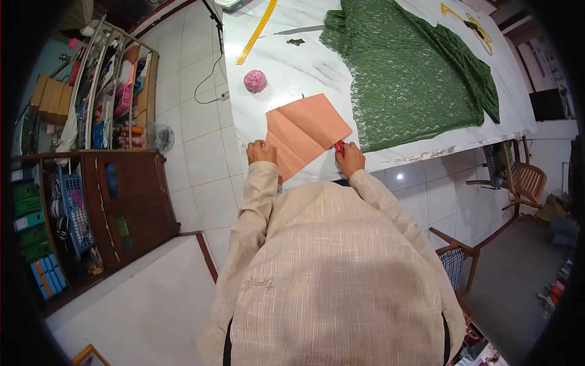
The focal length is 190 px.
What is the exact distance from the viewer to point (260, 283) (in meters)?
0.197

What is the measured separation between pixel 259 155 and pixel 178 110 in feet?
4.702

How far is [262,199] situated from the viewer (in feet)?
1.586

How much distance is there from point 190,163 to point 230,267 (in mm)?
1439

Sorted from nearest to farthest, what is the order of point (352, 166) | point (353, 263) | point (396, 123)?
point (353, 263)
point (352, 166)
point (396, 123)

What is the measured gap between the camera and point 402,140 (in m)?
0.586

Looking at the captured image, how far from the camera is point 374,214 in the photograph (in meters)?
0.340

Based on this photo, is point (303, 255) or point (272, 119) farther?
point (272, 119)

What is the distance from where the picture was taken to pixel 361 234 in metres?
0.238

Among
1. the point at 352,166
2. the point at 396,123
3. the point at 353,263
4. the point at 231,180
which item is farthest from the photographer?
the point at 231,180

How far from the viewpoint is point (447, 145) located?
56.9 centimetres

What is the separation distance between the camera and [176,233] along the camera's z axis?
1451 mm

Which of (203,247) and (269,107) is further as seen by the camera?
(203,247)

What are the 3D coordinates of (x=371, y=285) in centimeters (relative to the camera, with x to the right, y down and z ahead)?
(8.8, 12.1, 18.5)

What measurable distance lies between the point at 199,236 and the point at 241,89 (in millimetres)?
1359

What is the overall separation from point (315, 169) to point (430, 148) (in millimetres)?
464

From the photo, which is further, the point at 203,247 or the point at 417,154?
the point at 203,247

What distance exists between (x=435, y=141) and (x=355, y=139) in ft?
1.152

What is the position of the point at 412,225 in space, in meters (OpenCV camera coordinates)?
(0.267, 0.098, 0.364)

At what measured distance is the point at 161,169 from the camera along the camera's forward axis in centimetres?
134.4

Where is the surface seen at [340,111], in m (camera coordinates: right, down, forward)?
(0.147, -0.242, 0.583)

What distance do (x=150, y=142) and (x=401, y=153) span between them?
1.786 meters

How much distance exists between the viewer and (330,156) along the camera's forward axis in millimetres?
597
